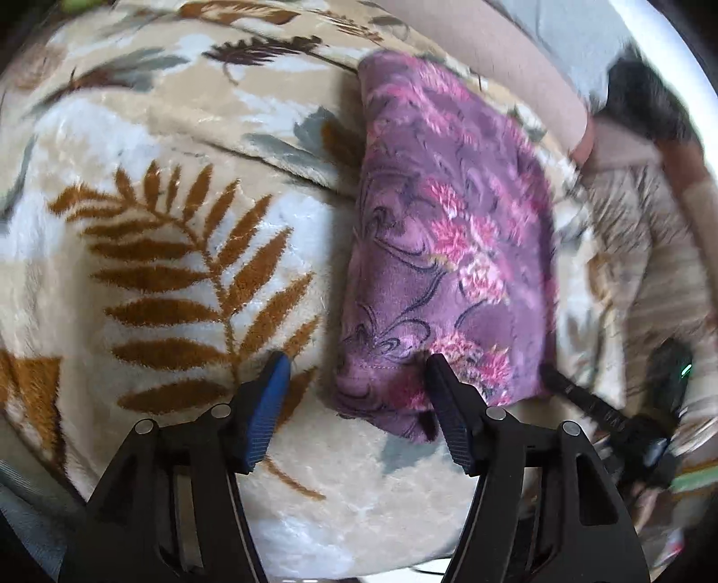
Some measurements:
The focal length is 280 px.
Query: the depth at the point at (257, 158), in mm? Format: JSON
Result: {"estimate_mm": 138}
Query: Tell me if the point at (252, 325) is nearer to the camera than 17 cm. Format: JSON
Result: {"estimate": true}
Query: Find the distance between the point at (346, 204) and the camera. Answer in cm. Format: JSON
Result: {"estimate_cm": 15.7}
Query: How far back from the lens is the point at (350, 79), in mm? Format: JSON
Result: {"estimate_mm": 215}
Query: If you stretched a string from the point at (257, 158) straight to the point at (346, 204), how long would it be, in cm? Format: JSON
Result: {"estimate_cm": 6.0}
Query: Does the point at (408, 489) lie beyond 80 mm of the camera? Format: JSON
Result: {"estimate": true}
